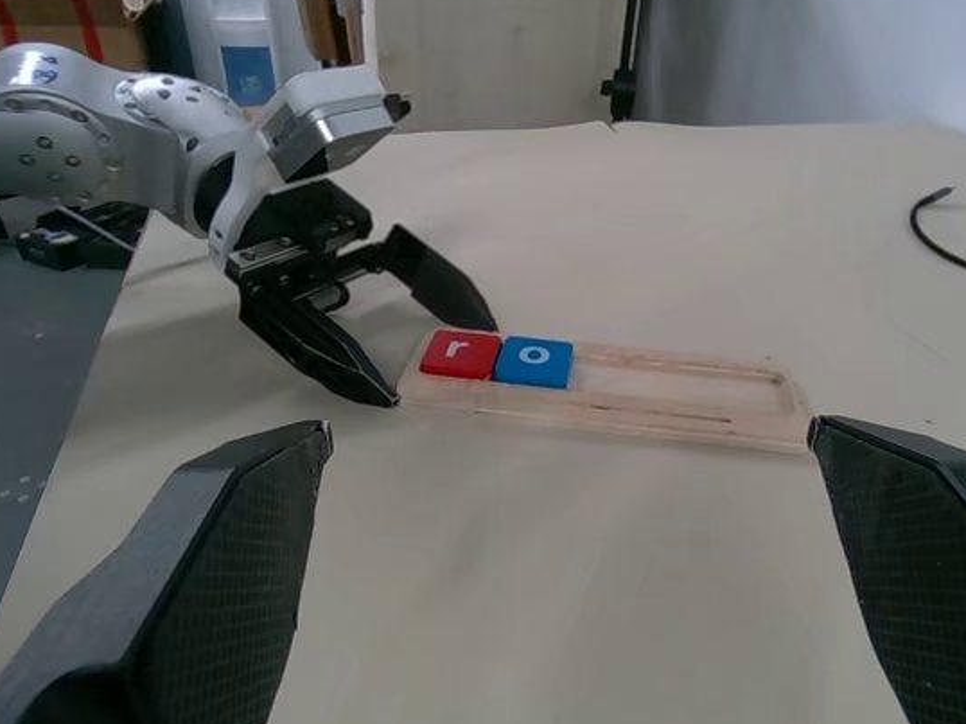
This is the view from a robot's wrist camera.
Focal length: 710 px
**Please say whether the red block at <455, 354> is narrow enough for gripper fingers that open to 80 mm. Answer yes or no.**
Yes

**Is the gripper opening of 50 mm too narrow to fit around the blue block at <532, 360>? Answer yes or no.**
No

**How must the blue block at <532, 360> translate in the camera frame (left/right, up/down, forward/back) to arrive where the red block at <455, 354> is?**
Left 36 mm; up 3 mm; forward 2 mm

